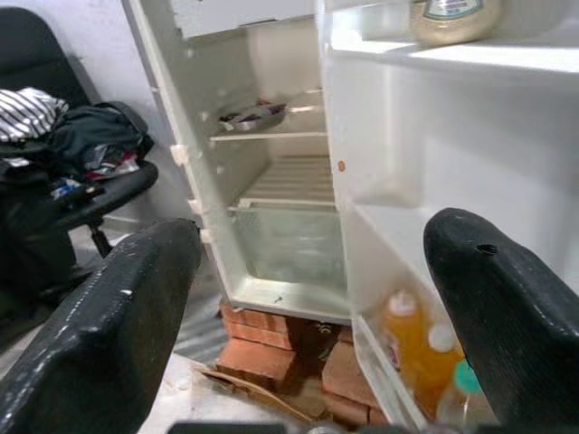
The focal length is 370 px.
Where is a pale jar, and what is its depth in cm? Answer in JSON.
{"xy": [451, 19], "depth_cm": 23.4}
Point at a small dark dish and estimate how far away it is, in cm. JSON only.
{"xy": [254, 115], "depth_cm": 79.5}
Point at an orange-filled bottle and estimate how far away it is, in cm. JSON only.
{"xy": [411, 348], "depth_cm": 51.1}
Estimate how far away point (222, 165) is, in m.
0.850
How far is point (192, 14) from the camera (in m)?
0.685
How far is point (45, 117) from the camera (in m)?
1.160
